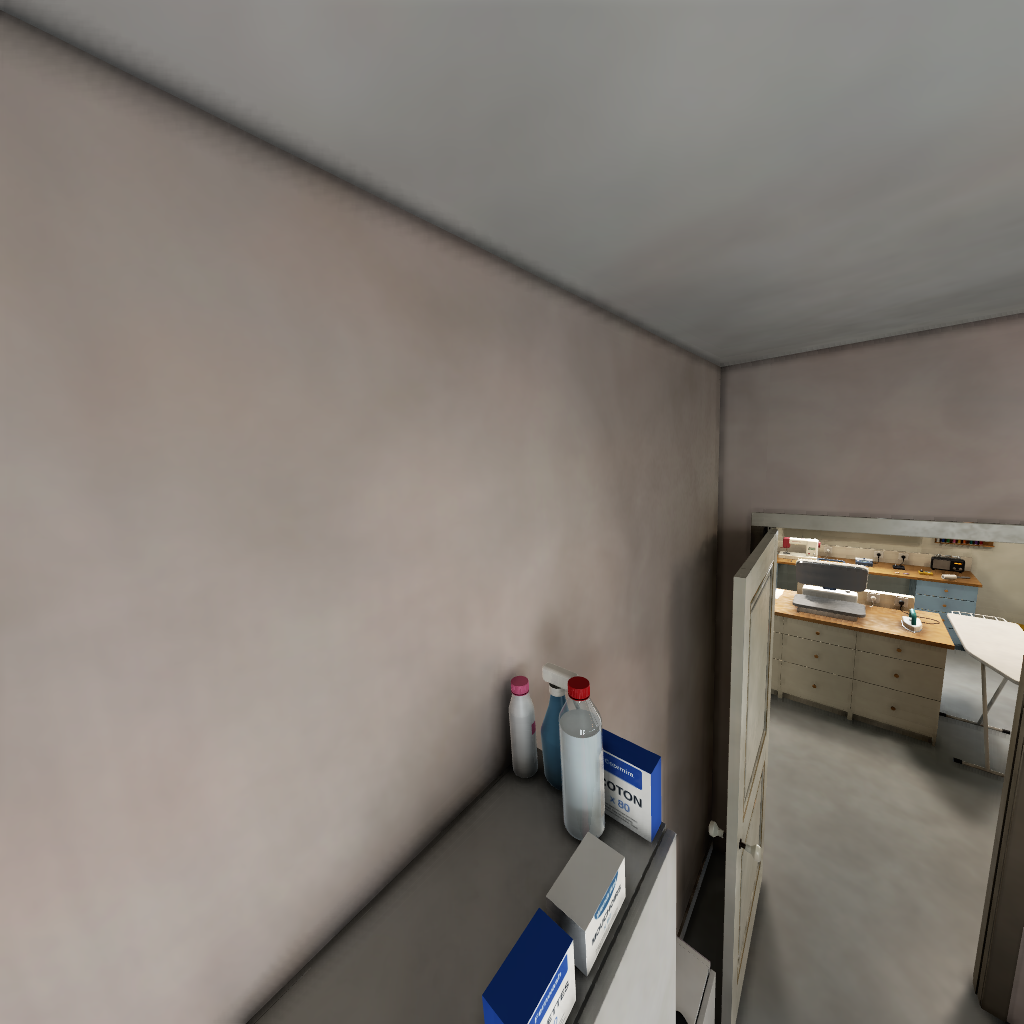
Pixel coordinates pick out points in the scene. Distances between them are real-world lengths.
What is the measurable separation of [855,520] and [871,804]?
7.624 ft

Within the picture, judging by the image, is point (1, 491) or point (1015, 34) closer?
point (1, 491)

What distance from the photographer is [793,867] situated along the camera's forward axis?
7.184ft

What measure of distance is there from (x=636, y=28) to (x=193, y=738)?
0.802 meters

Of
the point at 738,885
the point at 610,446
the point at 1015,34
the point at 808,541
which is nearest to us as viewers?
the point at 1015,34

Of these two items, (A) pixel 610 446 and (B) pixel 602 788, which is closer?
(B) pixel 602 788

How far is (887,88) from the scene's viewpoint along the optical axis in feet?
1.318

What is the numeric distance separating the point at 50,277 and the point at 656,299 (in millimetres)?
1040

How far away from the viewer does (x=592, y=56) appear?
1.145 feet

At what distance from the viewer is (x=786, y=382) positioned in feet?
5.657

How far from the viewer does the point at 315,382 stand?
469 millimetres

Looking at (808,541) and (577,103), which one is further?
(808,541)

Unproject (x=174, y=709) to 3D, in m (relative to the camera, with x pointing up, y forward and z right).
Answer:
(-0.203, 0.385, -0.346)

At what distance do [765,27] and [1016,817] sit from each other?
263.3 centimetres

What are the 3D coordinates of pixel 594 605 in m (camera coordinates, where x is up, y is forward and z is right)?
(-0.259, 1.040, 0.229)

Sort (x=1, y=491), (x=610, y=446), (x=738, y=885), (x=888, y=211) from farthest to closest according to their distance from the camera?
1. (x=738, y=885)
2. (x=610, y=446)
3. (x=888, y=211)
4. (x=1, y=491)

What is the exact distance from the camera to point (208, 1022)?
0.421 meters

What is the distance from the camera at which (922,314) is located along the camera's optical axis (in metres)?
1.222

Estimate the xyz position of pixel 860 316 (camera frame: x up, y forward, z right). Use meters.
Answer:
(0.626, 1.200, 1.115)

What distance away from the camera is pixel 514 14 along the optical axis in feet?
1.022

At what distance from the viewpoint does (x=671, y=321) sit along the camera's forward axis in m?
1.127

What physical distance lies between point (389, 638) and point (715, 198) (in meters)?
0.827

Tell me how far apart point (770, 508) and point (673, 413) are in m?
0.859
